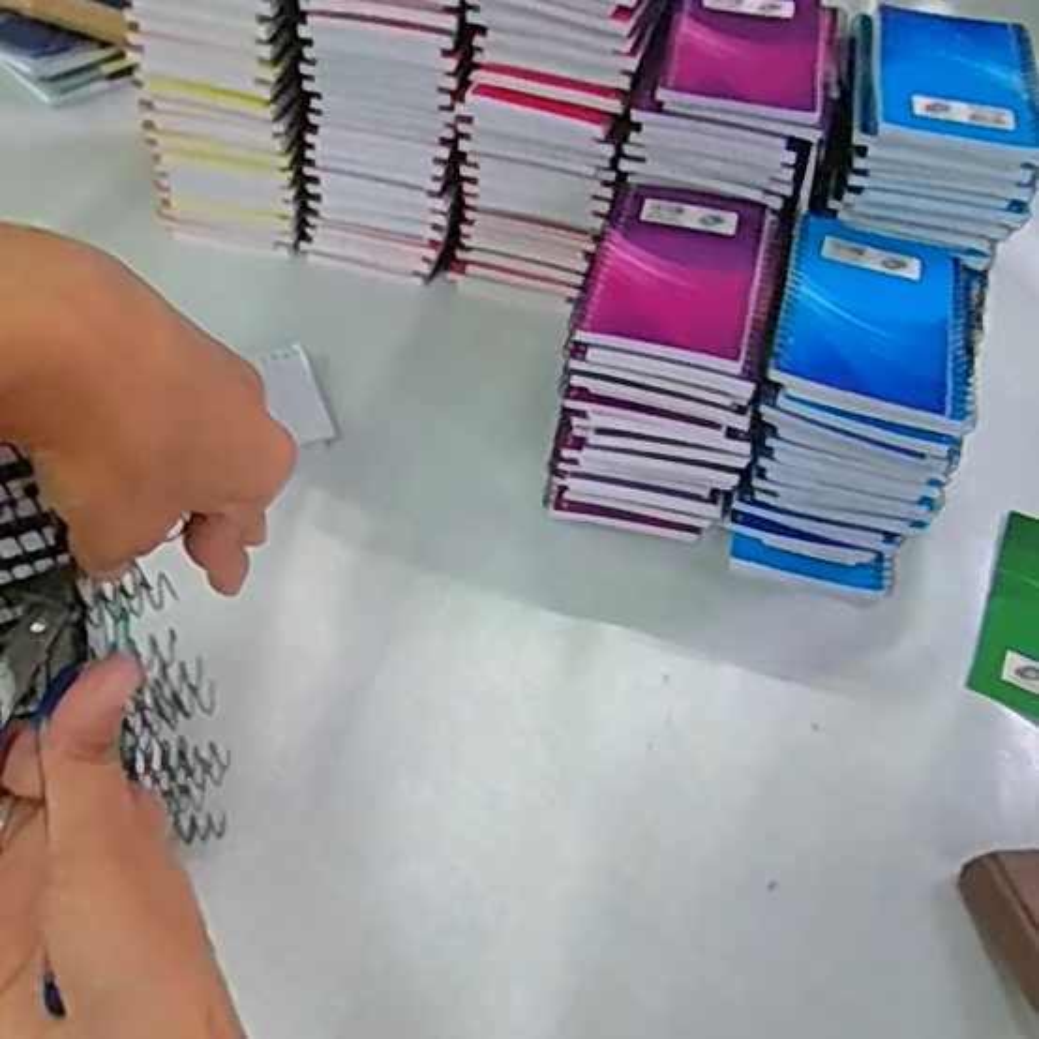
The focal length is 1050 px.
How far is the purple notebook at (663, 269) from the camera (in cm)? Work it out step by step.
Opposite edges: (594, 258), (759, 294)
Physical size ≈ 8.5 cm
Apparent size = √((759 - 594)² + (294 - 258)²) = 169 px
Distance = focal length × physical size / apparent size = 1050 × 8.5 / 169 = 52.8 cm
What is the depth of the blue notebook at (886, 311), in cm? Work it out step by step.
Opposite edges: (781, 300), (975, 349)
Physical size ≈ 9.8 cm
Apparent size = √((975 - 781)² + (349 - 300)²) = 200 px
Distance = focal length × physical size / apparent size = 1050 × 9.8 / 200 = 51.5 cm
